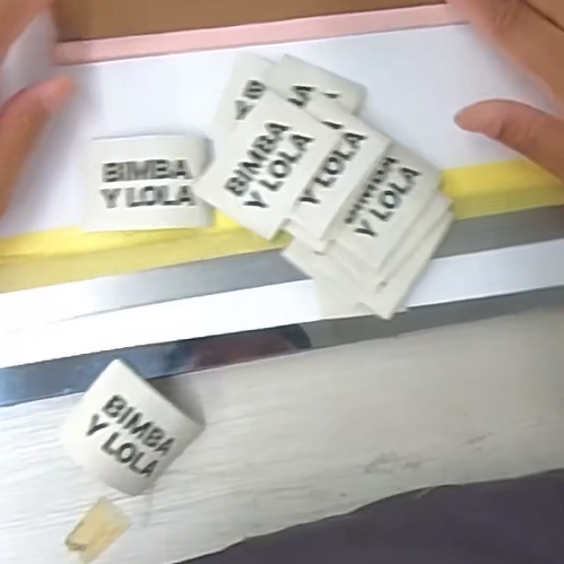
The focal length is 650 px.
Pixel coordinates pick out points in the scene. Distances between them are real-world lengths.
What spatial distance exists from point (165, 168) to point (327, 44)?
0.316ft

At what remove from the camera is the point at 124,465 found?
0.285m

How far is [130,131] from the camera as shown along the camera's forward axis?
0.934 feet

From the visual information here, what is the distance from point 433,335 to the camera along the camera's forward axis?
1.051 ft

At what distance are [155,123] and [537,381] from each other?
0.733 feet

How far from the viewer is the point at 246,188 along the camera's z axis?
0.922 feet

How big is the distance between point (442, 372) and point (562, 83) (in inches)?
5.67

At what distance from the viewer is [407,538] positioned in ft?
0.774

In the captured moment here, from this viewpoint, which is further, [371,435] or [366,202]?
[371,435]

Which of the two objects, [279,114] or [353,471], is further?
[353,471]

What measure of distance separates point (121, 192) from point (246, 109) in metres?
0.067

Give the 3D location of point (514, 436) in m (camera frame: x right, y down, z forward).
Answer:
(0.113, 0.074, 0.324)

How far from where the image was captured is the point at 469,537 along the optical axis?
0.757 feet

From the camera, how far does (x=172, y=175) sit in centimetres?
27.9

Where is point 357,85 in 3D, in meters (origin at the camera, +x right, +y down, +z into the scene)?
(0.036, -0.092, 0.296)

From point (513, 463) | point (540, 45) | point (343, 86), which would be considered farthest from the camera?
point (513, 463)

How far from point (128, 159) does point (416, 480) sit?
198 mm

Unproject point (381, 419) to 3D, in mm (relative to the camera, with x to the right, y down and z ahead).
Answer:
(47, 64, 315)

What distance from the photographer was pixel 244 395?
31.0 centimetres

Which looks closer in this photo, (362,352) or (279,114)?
(279,114)

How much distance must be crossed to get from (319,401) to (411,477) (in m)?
0.056

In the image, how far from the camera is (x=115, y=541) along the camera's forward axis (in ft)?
0.994

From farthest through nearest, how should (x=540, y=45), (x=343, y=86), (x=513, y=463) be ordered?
(x=513, y=463), (x=343, y=86), (x=540, y=45)
